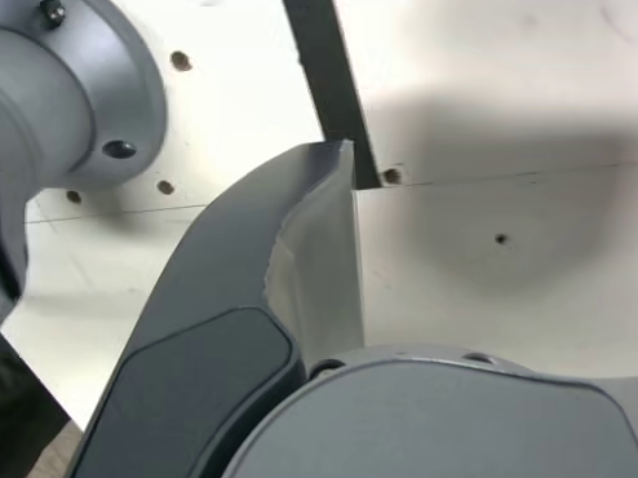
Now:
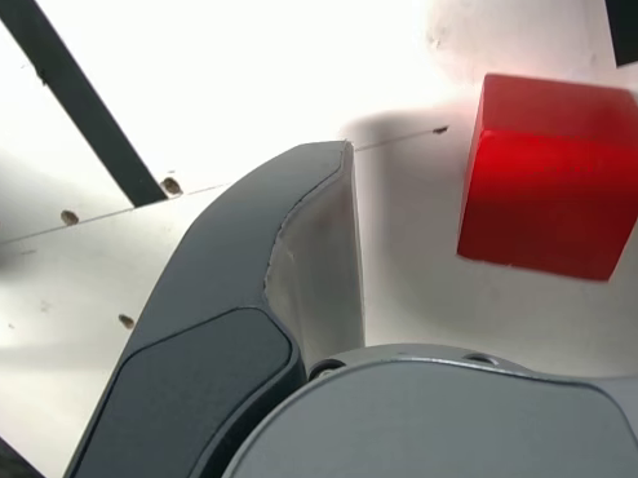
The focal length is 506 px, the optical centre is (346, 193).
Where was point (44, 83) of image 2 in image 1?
[300, 69]
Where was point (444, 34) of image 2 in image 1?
out of view
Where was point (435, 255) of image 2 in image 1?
[618, 259]
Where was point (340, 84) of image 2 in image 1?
[601, 113]
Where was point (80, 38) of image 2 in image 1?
[363, 35]
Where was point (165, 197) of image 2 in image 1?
[380, 185]
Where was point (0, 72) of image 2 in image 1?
[255, 52]
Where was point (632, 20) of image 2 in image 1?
out of view
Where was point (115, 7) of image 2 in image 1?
[415, 15]
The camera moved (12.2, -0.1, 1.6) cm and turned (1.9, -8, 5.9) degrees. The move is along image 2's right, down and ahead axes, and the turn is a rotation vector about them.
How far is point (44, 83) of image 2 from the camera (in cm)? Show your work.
Match in image 1: (300, 69)
Lens distortion: small
With the camera's turn undone = (300, 69) rotated by (-1.9, 8, -5.9) degrees = (359, 89)
Disparity in x = 359 − 44 = 315 px
Pixels from centre = 359 − 346 = 13 px
Depth = (focal length × move right − pixels from centre × move ahead) / disparity = (506 × 12.2 − 13 × 1.6) / 315 = (6173.2 − 20.8) / 315 = 6152.4 / 315 = 19.5 cm
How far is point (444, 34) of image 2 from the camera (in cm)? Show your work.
Match in image 1: out of view, so can't triangulate
Depth by eye ≈ 14.5 cm
